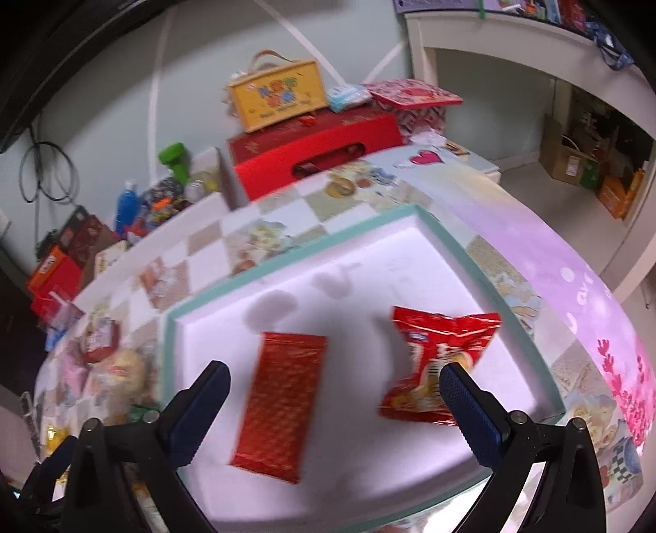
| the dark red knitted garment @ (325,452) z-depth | No dark red knitted garment in this image |
